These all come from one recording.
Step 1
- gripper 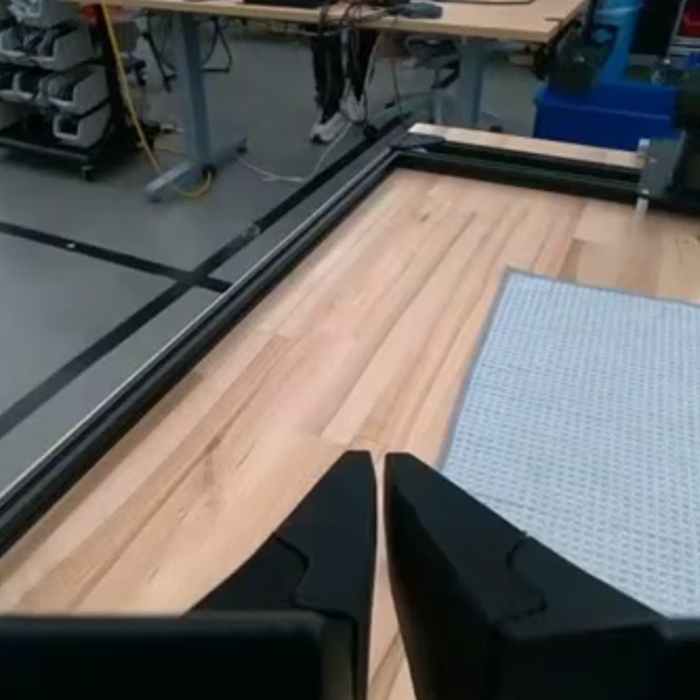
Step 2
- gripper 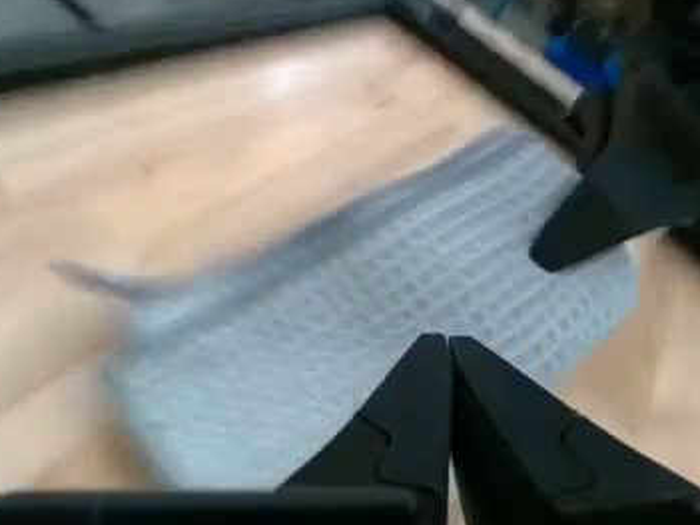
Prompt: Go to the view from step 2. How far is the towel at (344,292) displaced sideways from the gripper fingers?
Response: It comes to 0.027 metres left.

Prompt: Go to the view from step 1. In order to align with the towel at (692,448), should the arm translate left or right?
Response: Right, I think.

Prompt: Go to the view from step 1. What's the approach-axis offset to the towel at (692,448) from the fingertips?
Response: 0.335 metres or so.

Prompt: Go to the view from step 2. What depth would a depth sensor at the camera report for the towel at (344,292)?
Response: 0.231 metres, roughly.

